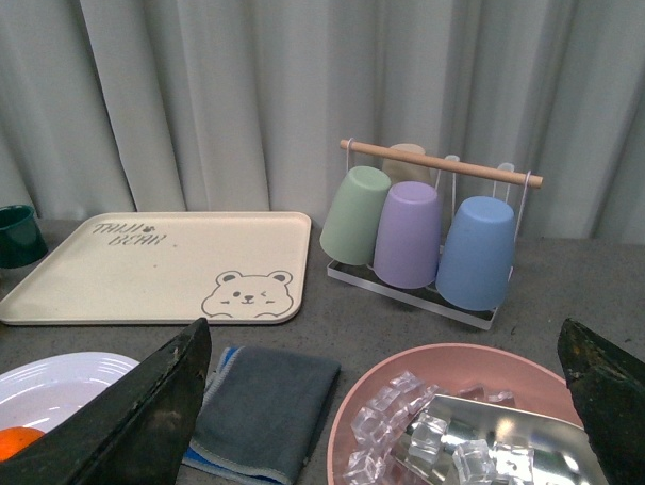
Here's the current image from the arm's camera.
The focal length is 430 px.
The in-plane displacement between the gripper axis and the pink bowl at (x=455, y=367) amounts to 3 inches right and 8 inches down.
Centering the claw on the plate at (x=44, y=391) means moving it 11 inches left and 10 inches down.
Distance from the claw tips to the cup rack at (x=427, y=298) is estimated at 17 inches.
Counting only the direction the gripper points, the plate at (x=44, y=391) is ahead of the jaw tips by 8 inches.
